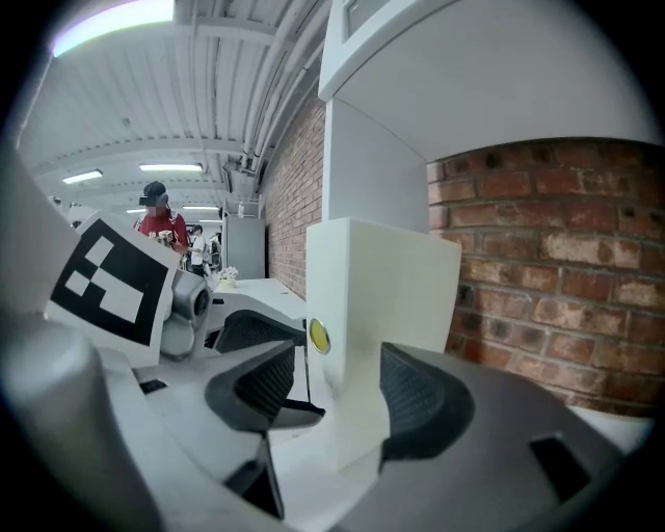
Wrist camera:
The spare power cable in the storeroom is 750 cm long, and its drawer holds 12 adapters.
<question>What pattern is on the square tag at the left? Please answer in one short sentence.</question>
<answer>It has a black square with white blocks inside it, on a white background.</answer>
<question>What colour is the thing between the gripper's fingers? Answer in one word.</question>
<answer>Cream</answer>
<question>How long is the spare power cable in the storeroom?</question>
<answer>750 cm</answer>
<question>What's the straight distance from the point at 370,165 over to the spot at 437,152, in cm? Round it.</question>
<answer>18</answer>
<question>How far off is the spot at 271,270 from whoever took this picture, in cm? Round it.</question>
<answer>192</answer>
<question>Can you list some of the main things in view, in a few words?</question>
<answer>Gripper, brick wall, square tag, ceiling lights, people</answer>
